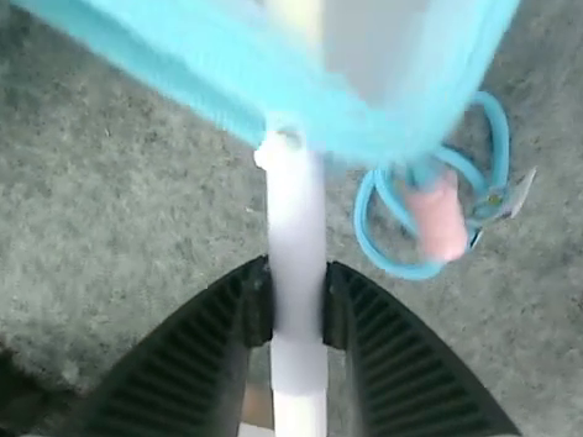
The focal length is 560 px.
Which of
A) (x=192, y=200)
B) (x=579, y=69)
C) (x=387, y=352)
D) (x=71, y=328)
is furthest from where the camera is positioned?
(x=71, y=328)

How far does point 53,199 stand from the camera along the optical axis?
9.31 inches

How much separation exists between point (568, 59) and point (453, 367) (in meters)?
0.150

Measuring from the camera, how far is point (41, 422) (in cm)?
28.4

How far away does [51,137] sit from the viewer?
0.224m

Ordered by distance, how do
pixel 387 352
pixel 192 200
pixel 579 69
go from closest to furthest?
1. pixel 387 352
2. pixel 579 69
3. pixel 192 200

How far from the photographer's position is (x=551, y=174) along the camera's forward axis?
0.700 ft

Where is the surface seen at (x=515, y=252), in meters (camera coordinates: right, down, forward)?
(0.095, 0.014, 0.230)

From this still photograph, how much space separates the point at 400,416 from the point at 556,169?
0.162 meters

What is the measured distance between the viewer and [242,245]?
0.238m

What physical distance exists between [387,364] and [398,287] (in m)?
0.147

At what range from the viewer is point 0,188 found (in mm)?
237

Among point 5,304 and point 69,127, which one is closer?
point 69,127

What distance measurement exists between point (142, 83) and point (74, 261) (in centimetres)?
8.7

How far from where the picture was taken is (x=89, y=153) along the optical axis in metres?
0.226

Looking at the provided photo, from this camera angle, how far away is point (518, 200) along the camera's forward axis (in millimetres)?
219

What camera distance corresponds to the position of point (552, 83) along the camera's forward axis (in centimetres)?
19.8

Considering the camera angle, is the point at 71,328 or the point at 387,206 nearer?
the point at 387,206

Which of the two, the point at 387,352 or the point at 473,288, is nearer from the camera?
the point at 387,352

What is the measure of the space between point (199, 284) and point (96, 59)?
0.101 metres

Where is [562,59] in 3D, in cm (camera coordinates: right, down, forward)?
(9.9, -5.8, 19.4)

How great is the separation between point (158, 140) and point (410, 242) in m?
0.110

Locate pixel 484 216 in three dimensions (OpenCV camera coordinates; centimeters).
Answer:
(7.9, -0.1, 22.3)
